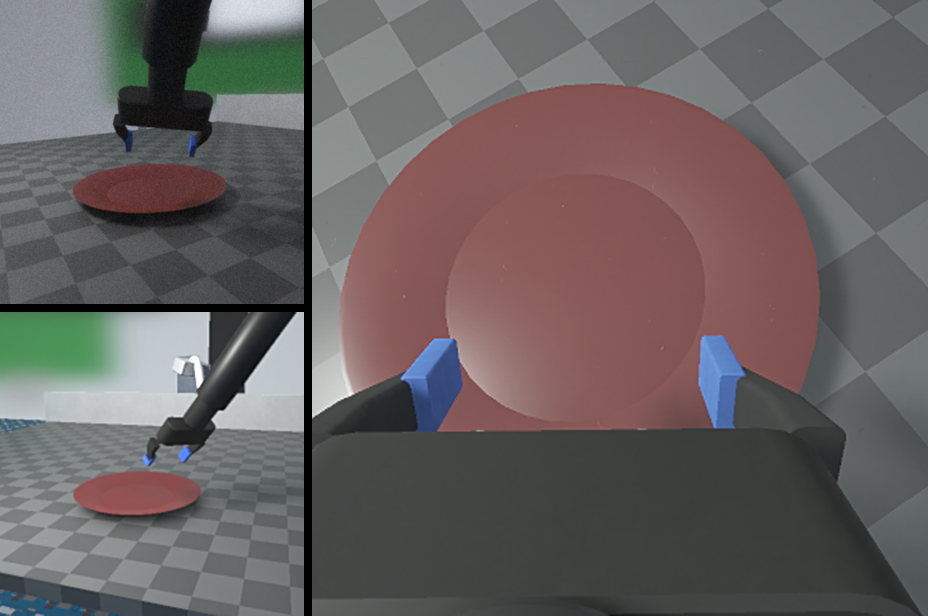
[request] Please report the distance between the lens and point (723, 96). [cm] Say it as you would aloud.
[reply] Twenty-nine centimetres.
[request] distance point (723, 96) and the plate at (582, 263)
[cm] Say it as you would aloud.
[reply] Fourteen centimetres.
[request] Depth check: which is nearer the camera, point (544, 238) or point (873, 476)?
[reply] Point (873, 476).
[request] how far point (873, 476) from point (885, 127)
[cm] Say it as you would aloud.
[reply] Nineteen centimetres.
